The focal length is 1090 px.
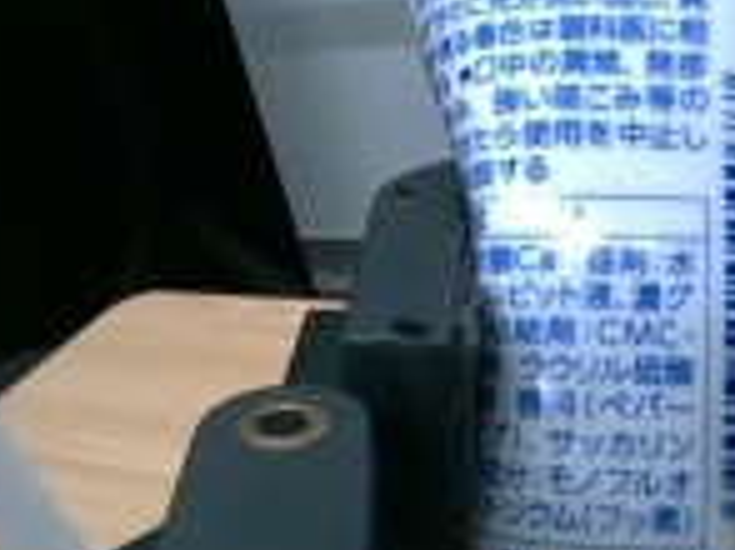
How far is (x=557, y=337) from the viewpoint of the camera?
0.269 feet

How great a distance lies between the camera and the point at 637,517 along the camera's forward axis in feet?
0.264

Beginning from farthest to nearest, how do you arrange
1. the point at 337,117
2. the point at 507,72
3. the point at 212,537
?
the point at 337,117 > the point at 507,72 > the point at 212,537

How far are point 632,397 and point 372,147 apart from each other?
4.903 feet

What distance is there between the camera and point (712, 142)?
80 millimetres

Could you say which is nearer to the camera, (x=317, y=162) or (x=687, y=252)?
(x=687, y=252)

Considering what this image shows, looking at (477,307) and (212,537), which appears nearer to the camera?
(212,537)

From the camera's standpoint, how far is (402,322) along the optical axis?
0.077 m

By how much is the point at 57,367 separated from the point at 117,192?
0.923 metres

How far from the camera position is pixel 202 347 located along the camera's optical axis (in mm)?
582

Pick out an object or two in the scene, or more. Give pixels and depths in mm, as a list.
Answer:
- toothpaste tube (607, 62): 81 mm

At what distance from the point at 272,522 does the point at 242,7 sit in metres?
1.544

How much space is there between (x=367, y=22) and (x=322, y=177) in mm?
283

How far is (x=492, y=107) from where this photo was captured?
0.084m

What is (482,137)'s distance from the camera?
0.085m

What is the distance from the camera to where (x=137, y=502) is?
481 millimetres

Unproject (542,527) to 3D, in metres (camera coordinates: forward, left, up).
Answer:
(0.082, -0.013, -0.019)

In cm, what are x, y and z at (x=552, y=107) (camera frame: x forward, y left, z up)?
(8.2, -1.4, 1.3)
